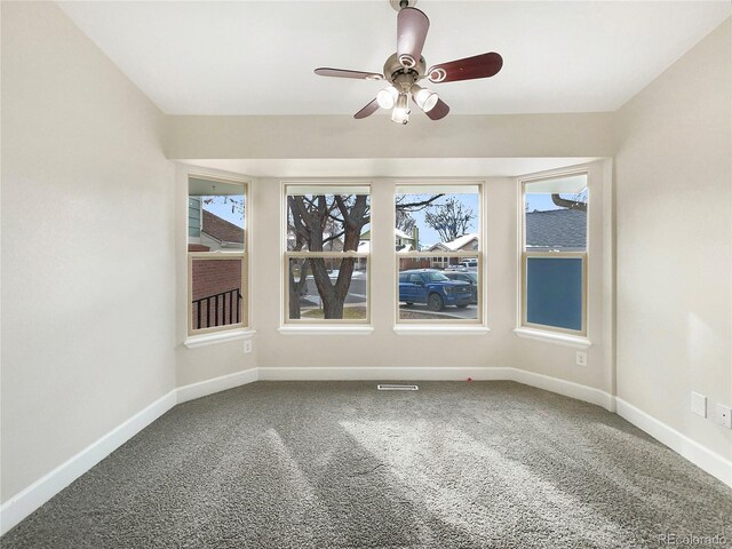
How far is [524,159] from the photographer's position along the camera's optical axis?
9.52 ft

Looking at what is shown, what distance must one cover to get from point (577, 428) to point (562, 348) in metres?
0.86

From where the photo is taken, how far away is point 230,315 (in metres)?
3.39

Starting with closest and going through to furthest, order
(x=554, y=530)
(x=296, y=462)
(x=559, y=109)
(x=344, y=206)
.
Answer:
(x=554, y=530), (x=296, y=462), (x=559, y=109), (x=344, y=206)

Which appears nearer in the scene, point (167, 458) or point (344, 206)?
point (167, 458)

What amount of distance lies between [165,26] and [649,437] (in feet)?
14.0

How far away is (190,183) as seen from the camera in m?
3.14

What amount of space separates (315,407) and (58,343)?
1.81 meters

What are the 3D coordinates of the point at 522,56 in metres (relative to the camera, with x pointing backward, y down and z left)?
(-2.15, -1.47, -1.05)

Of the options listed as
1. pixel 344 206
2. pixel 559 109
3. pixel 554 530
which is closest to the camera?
pixel 554 530

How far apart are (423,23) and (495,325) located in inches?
115

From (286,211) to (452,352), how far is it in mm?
2410

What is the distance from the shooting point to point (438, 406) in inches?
112

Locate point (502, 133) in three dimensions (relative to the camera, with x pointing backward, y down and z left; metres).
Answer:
(-2.87, -1.27, -1.23)

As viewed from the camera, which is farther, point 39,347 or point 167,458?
point 167,458

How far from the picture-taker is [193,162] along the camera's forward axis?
297cm

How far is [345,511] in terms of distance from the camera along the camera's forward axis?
163 centimetres

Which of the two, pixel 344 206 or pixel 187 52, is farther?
pixel 344 206

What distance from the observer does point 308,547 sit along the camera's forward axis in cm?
143

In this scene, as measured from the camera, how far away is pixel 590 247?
2.98 metres

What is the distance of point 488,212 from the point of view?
11.4ft

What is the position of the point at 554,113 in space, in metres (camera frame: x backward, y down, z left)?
(-2.83, -1.43, -1.67)

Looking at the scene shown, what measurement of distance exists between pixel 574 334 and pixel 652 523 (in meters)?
1.80
